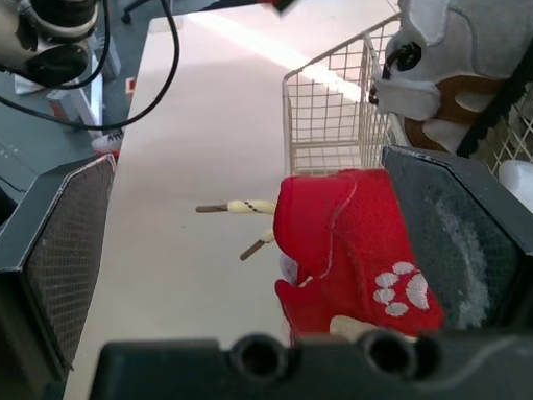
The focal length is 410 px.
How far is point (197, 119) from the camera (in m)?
0.486
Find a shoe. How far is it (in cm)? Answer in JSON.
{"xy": [465, 52], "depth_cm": 18.3}
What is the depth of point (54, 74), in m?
0.405
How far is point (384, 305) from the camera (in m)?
0.119
